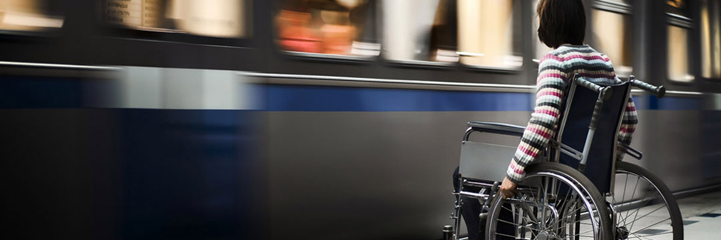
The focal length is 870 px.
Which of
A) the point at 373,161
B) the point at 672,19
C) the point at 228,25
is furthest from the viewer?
the point at 672,19

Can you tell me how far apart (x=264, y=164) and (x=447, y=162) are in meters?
1.50

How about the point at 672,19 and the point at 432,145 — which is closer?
the point at 432,145

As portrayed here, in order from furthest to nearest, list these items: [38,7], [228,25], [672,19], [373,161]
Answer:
[672,19] → [373,161] → [228,25] → [38,7]

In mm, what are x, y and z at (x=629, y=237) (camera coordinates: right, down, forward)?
(1321, 577, 4280)

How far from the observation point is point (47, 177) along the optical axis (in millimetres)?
3285

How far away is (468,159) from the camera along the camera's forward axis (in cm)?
362

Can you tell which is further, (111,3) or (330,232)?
(330,232)

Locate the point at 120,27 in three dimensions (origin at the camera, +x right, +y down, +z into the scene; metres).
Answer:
(-0.96, -0.37, 3.49)

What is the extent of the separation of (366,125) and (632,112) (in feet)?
4.91

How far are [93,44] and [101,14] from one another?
0.41 ft

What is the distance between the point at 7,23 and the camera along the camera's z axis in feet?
10.3

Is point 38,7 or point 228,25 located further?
point 228,25

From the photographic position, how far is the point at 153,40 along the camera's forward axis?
359 cm

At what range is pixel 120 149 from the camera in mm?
3500

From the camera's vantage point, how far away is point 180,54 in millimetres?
3695

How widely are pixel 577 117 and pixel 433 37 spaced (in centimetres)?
185

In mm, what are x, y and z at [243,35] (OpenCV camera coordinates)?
(-532, -382, 3955)

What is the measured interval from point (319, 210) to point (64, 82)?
1530mm

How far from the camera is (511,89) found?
572 centimetres

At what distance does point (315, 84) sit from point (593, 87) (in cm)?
153

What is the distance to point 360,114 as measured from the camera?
4574 mm

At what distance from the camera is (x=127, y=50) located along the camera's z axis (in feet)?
11.5
